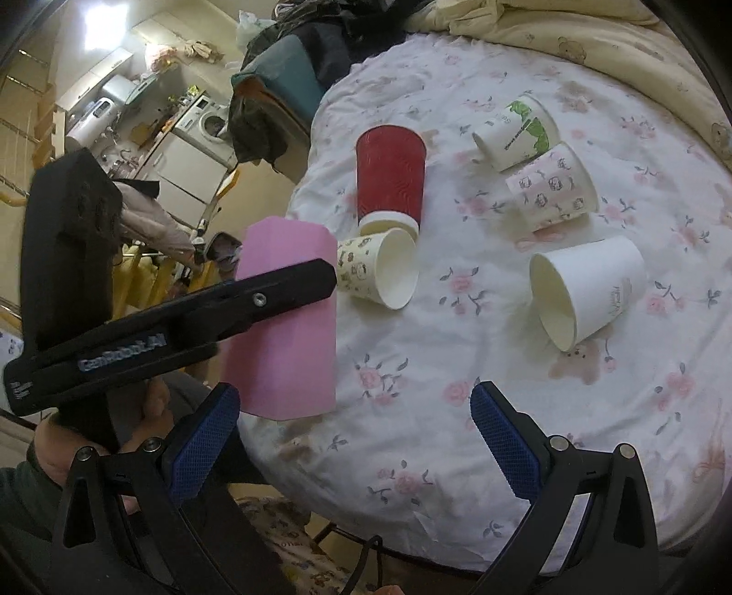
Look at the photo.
Query: what depth is the surface at (467, 340) at
Result: 21.7 cm.
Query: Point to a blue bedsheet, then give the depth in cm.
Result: I can't tell, because I don't see any blue bedsheet.
